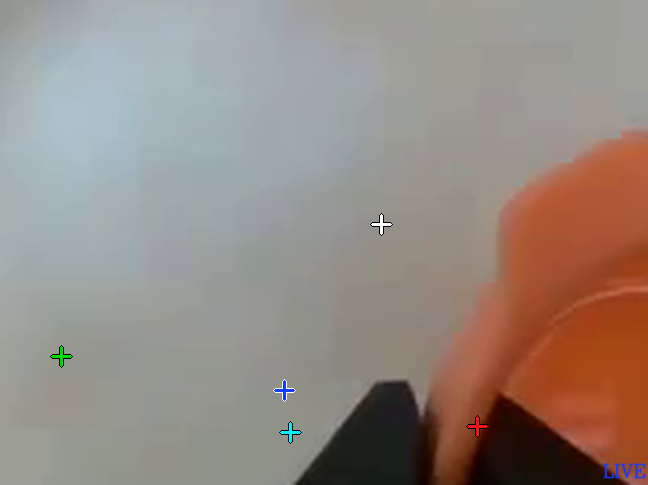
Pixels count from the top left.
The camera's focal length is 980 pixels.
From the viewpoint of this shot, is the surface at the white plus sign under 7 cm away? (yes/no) no
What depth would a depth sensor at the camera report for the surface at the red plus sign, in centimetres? It's roughly 9.1 cm from the lens.
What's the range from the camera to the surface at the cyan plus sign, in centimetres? Looks like 14.4 cm.
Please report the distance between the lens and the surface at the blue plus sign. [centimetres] 14.4 cm, roughly.
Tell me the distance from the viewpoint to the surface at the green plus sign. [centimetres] Its depth is about 14.4 cm.
